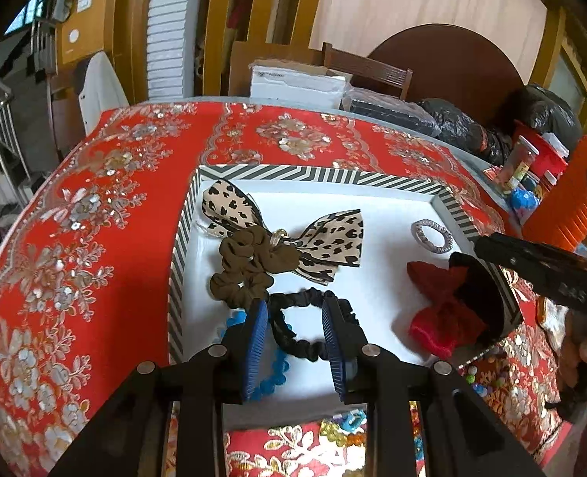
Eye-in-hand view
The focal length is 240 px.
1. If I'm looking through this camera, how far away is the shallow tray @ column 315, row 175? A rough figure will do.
26 centimeters
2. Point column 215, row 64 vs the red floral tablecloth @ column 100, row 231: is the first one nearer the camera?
no
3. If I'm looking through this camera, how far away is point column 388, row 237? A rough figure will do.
25 centimeters
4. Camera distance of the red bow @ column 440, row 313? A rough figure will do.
18 centimeters
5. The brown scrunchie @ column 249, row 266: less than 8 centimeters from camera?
no
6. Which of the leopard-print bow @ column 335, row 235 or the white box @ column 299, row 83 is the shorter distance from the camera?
the leopard-print bow
